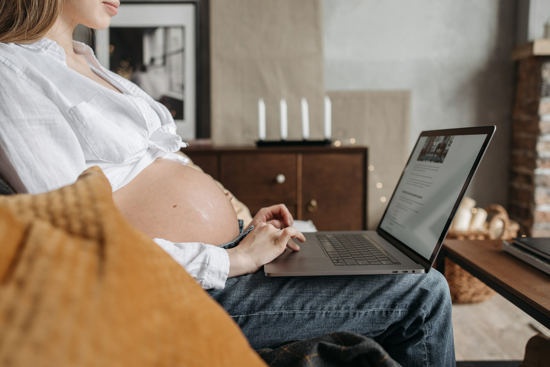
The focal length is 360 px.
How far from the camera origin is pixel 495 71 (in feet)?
7.81

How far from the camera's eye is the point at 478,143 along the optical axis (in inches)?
25.8

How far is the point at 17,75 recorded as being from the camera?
61 cm

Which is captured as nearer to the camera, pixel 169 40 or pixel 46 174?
pixel 46 174

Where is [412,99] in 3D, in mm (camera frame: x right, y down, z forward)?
(908, -555, 2391)

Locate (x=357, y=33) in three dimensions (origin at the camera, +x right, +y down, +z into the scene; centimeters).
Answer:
(54, -97, 234)

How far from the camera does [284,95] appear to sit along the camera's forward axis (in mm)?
2109

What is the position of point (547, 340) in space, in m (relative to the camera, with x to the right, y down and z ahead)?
(0.66, 0.38, 0.87)

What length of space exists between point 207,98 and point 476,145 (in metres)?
1.85

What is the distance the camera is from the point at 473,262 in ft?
2.85

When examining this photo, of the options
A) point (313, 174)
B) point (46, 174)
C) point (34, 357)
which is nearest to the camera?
point (34, 357)

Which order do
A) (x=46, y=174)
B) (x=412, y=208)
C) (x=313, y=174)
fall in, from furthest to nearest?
(x=313, y=174)
(x=412, y=208)
(x=46, y=174)

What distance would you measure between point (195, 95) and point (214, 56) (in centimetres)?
27

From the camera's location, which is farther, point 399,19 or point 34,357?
point 399,19

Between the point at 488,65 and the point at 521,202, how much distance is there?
3.02ft

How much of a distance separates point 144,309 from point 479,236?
5.79 ft

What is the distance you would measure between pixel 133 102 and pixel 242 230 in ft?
1.30

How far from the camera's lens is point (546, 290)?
69 centimetres

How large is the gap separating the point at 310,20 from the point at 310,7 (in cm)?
7

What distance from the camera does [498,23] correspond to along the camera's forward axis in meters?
2.33

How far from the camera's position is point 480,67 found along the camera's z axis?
7.80ft

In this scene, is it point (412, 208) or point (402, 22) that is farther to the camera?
point (402, 22)

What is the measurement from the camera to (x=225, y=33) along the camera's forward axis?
206cm
